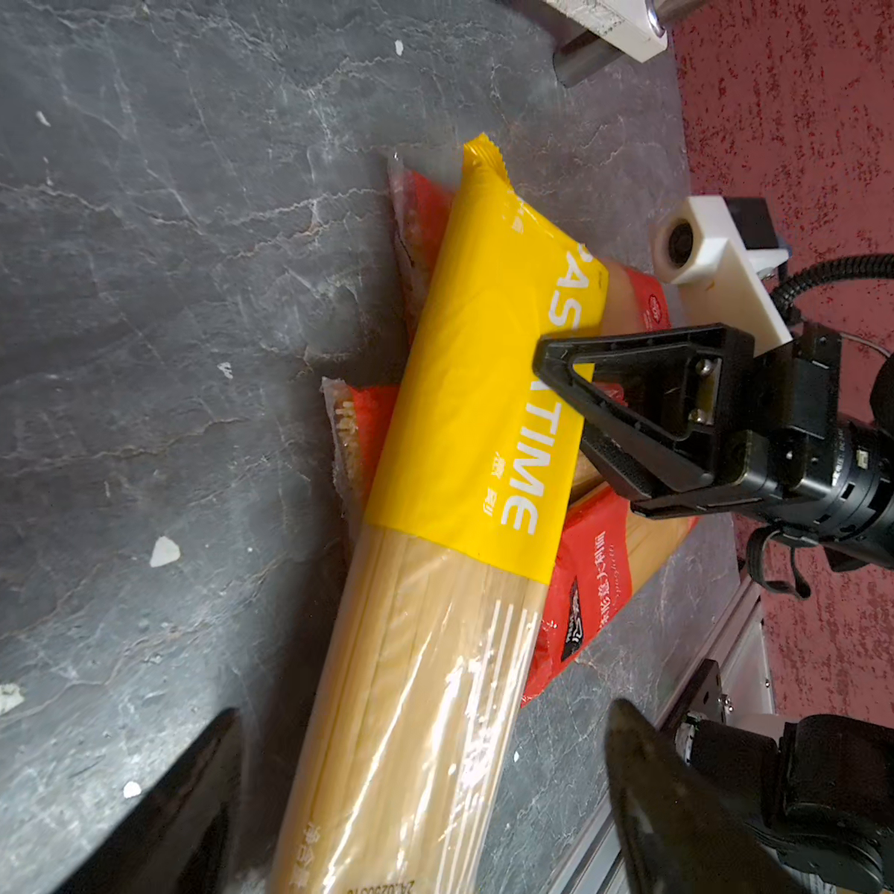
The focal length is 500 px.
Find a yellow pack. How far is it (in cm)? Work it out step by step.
Position in the image: (483, 436)
Endpoints: (456, 550), (545, 219)
Apparent size = √((545 - 456)² + (550 - 219)²) = 343 px
Physical size ≈ 13.8 cm
Distance from the camera = focal length · physical size / apparent size = 500 · 13.8 / 343 = 20.1 cm
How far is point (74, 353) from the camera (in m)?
0.14
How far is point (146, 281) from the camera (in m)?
0.16
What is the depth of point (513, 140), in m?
0.31
